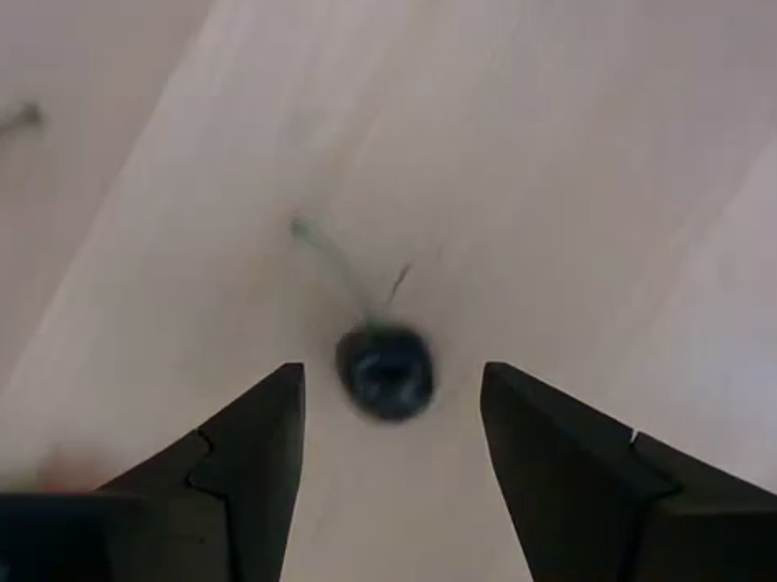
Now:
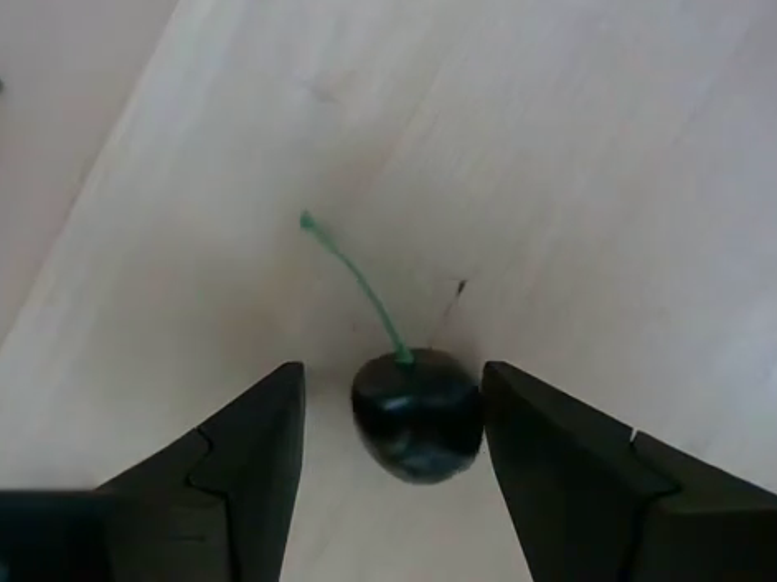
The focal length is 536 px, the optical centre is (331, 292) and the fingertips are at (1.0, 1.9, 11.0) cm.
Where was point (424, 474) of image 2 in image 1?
[392, 416]
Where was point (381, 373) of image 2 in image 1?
[354, 338]
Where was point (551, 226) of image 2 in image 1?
[484, 214]
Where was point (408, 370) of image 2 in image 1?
[375, 333]
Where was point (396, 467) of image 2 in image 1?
[370, 414]
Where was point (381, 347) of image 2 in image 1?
[354, 320]
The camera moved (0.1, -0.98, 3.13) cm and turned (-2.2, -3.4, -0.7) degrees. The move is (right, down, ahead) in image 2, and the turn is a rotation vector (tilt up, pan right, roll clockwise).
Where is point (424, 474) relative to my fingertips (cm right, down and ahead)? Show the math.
In image 1: (392, 416)
Lens distortion: small
Without the rotation = (392, 416) rotated by (2.2, 3.4, 0.7) degrees = (422, 396)
Shift in y = 396 - 474 = -78 px
Pixels from centre = 396 - 292 = 104 px
Depth = (focal length * move down - pixels from centre * move ahead) / shift = (536 * (-0.98) - 104 * 3.13) / (-78) = (-525.28 - 325.52) / (-78) = -850.8 / (-78) = 10.9 cm
Right of the camera = (x - centre x) * depth / focal length = (424 - 331) * 10.9 / 536 = 1.9 cm
Down from the camera = (y - centre y) * depth / focal length = (474 - 292) * 10.9 / 536 = 3.7 cm
Offset = (right, down, depth) - fingertips = (1.9, 3.7, 10.9) - (1.0, 1.9, 11.0) = (0.9, 1.8, -0.1) cm
If I closed now, would that point be between the fingertips? maybe
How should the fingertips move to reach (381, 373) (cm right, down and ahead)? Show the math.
In image 1: (354, 338)
Lens distortion: small
Without the rotation = (354, 338) rotated by (2.2, 3.4, 0.7) degrees = (385, 318)
Shift in y = 318 - 373 = -55 px
Pixels from centre = 318 - 292 = 26 px
Depth = (focal length * move down - pixels from centre * move ahead) / shift = (536 * (-0.98) - 26 * 3.13) / (-55) = (-525.28 - 81.38) / (-55) = -606.66 / (-55) = 11.0 cm
Right of the camera = (x - centre x) * depth / focal length = (381 - 331) * 11.0 / 536 = 1.0 cm
Down from the camera = (y - centre y) * depth / focal length = (373 - 292) * 11.0 / 536 = 1.7 cm
Offset = (right, down, depth) - fingertips = (1.0, 1.7, 11.0) - (1.0, 1.9, 11.0) = (0.0, -0.2, 0.0) cm
If I closed now, would that point be between the fingertips? yes
